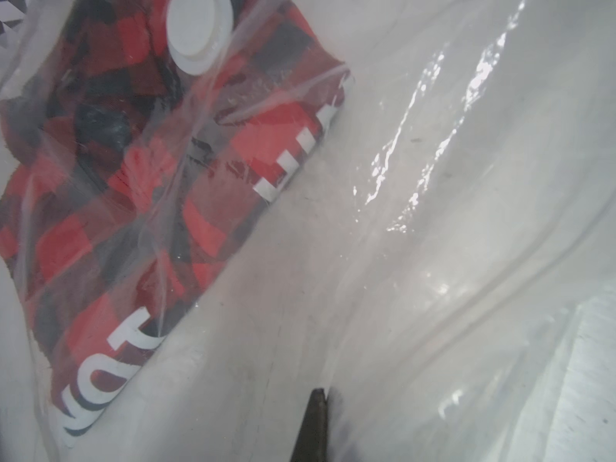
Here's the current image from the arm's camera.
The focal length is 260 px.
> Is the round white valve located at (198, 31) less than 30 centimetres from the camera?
yes
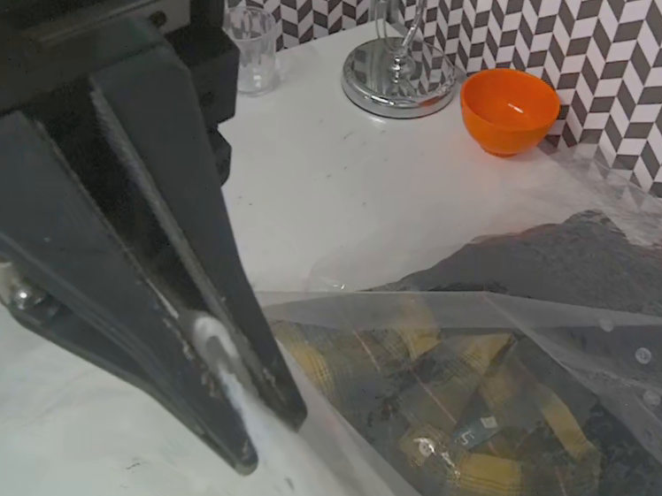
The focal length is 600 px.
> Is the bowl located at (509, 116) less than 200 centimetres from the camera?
yes
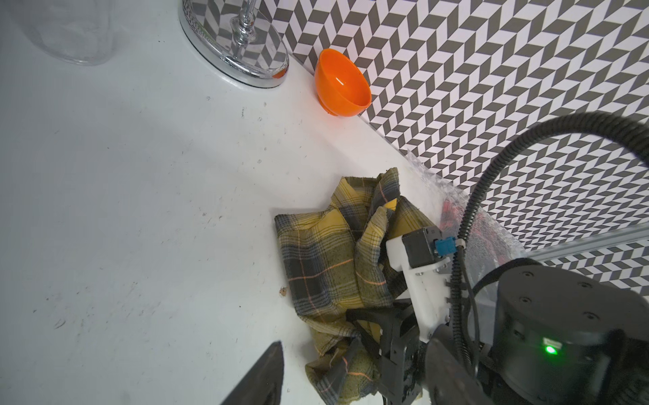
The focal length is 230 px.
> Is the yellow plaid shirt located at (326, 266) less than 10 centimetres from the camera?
no
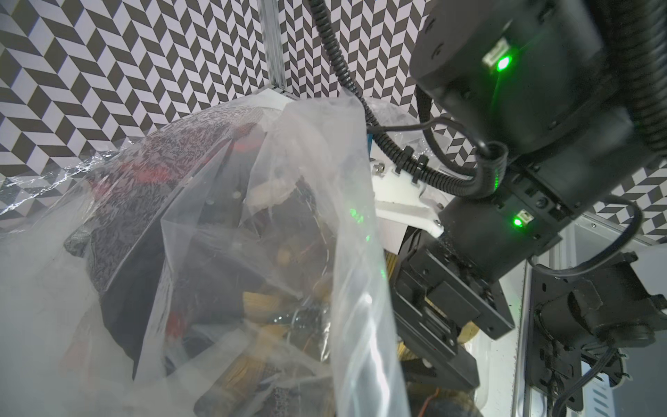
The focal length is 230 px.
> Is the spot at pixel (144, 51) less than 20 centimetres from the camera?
no
